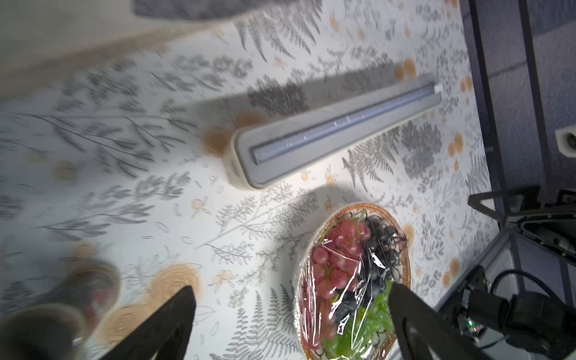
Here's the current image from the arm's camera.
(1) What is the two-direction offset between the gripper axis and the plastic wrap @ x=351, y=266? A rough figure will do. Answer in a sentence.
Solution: Shift 73 mm to the right and 112 mm down.
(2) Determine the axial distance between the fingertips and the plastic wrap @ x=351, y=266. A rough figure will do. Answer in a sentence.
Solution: It's 111 mm.
